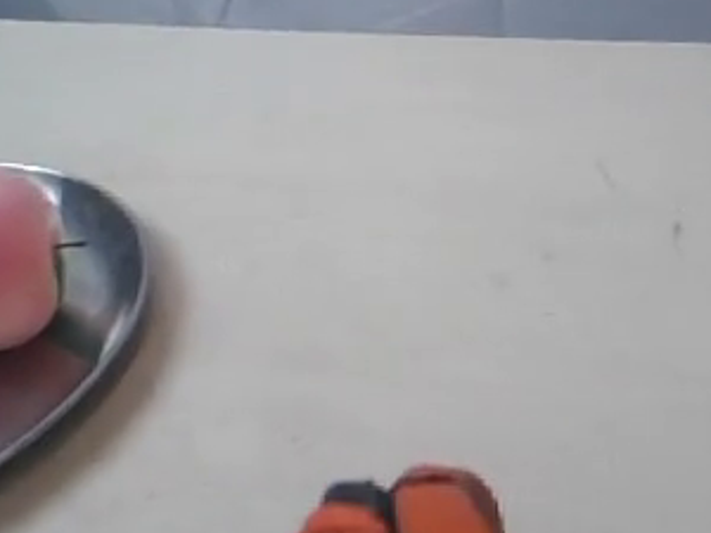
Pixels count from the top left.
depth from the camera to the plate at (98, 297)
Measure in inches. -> 20.5 in
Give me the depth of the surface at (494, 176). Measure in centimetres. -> 56.4 cm
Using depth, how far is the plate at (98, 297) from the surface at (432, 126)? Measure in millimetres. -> 199 mm
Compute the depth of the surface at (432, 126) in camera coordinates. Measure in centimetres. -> 61.2 cm
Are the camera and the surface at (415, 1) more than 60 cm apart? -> yes
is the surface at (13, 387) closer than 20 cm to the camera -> no
